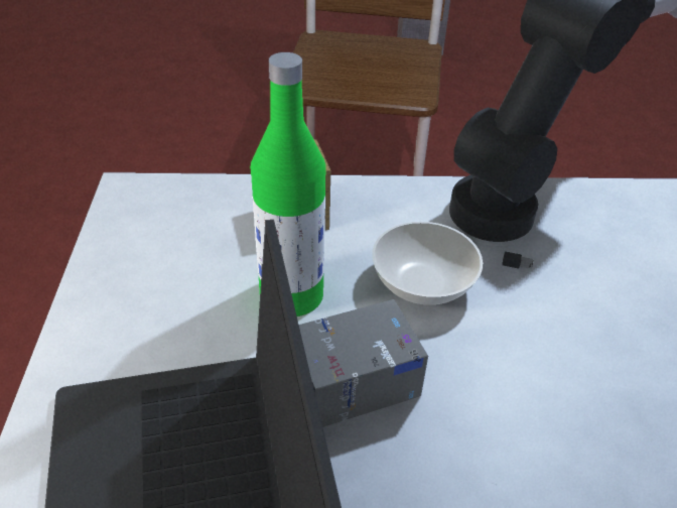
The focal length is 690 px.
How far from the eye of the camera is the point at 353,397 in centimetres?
67.3

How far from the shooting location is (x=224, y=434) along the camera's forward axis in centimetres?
66.5

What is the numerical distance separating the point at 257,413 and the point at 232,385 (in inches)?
1.74

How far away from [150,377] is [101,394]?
1.98 inches

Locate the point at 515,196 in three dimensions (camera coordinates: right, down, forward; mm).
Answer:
(218, -72, 851)

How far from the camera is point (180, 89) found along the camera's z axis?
2.776 metres

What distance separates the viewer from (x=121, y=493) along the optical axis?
619 millimetres

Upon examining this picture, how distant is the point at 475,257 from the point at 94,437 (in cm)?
46.3

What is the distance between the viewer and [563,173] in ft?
7.937

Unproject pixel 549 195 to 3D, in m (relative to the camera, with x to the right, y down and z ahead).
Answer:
(0.301, -0.084, 0.981)

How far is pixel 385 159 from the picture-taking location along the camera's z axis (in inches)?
96.55

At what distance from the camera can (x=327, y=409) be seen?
0.671 m

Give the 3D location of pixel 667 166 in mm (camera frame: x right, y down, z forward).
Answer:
(1180, -313, 2469)

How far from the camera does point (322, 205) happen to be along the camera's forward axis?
0.717 m

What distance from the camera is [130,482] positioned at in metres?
0.628

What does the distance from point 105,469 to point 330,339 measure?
0.791 feet
